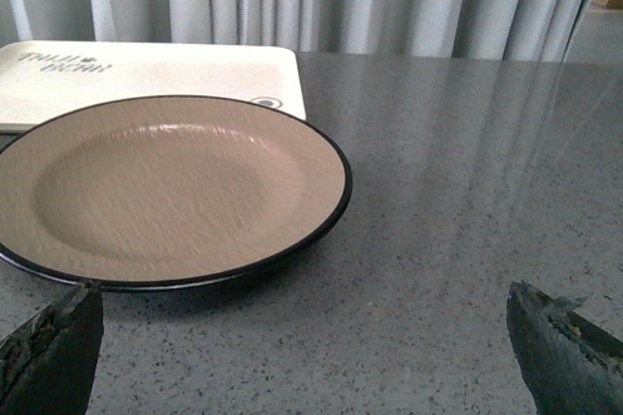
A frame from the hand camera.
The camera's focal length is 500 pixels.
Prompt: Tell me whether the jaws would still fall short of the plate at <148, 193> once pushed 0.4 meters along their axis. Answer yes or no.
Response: no

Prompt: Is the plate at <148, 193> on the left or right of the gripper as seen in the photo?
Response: Left, judging by the image.

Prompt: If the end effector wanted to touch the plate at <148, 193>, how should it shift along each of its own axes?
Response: The gripper should go 0.078 meters left, 0.100 meters down and 0.204 meters forward.

